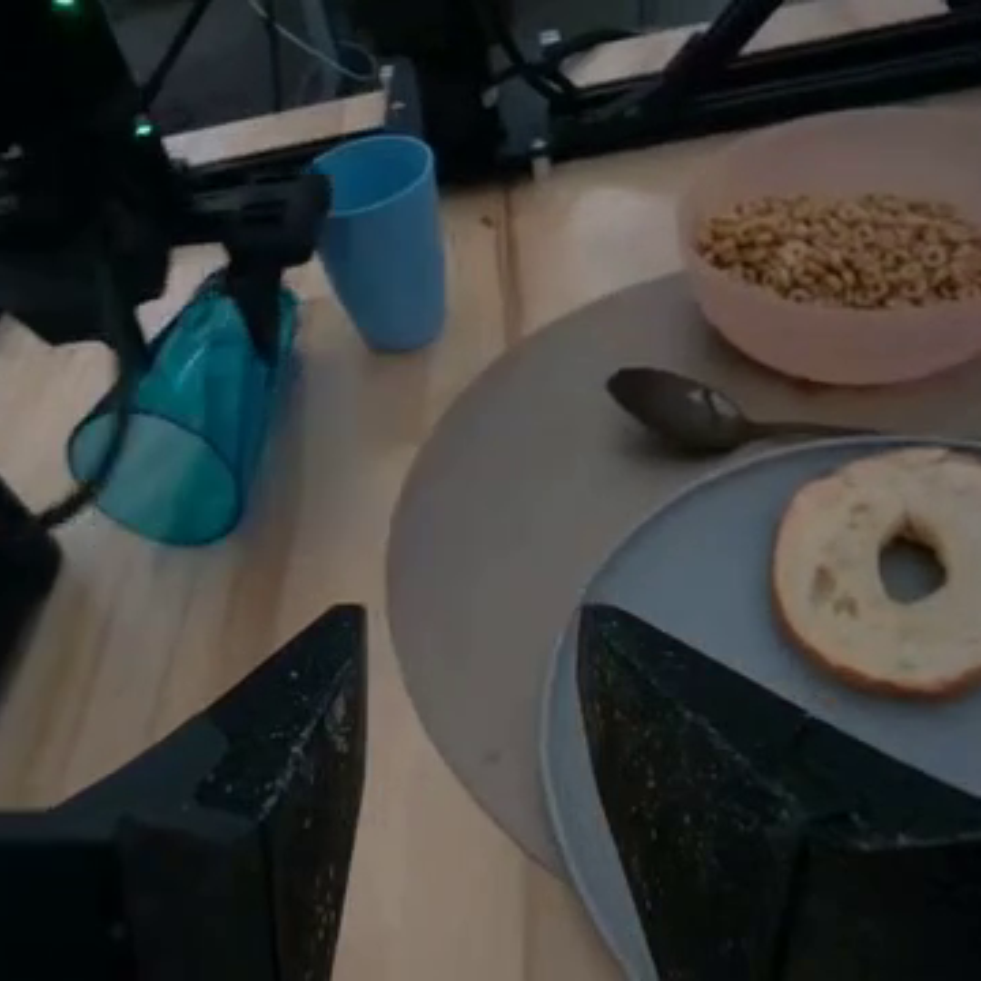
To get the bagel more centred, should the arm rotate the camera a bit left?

no

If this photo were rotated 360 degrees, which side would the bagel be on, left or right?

right

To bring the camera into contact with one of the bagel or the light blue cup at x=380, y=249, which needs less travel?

the bagel

